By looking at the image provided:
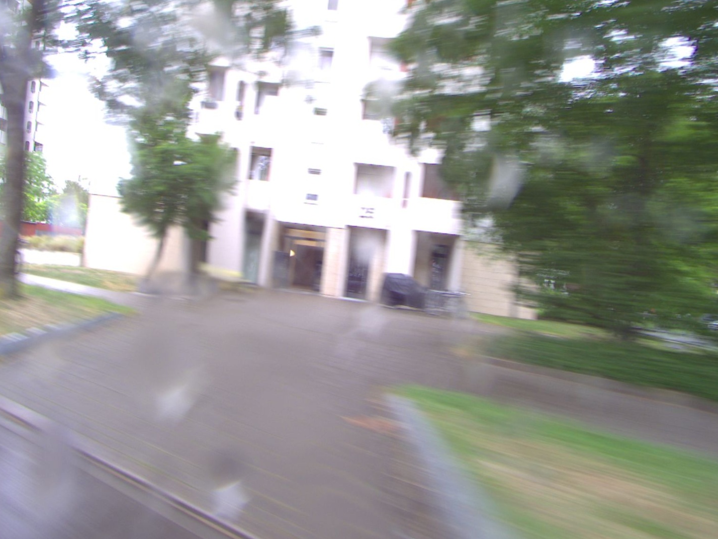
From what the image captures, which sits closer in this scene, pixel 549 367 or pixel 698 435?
pixel 698 435

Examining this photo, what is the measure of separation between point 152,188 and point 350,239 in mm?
10162

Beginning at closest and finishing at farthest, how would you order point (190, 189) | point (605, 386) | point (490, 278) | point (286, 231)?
point (605, 386) < point (190, 189) < point (490, 278) < point (286, 231)

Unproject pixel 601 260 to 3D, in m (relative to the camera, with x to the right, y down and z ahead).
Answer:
(4.20, -0.14, 8.83)

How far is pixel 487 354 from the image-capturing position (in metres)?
9.06

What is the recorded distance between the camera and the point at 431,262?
22287mm

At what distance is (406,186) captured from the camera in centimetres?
2230

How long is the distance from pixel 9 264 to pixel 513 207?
842cm

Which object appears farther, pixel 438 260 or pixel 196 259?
pixel 438 260

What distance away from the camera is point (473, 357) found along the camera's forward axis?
9.03 metres

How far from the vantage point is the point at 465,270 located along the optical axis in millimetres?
22235

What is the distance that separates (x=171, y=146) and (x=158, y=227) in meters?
2.80

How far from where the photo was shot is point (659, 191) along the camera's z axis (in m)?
9.01

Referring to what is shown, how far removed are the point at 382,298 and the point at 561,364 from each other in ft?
33.8

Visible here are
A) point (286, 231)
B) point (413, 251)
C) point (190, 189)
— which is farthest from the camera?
point (286, 231)

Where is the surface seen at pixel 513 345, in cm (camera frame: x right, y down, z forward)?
(267, 127, 873)

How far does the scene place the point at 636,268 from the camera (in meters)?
8.35

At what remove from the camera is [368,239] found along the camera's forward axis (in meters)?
26.7

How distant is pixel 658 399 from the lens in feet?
24.7

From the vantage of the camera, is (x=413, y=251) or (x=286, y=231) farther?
(x=286, y=231)

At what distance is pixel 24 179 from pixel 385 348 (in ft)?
22.0

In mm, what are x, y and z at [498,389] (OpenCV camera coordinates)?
(1953, 1614, 7017)

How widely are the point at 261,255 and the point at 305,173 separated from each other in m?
4.12
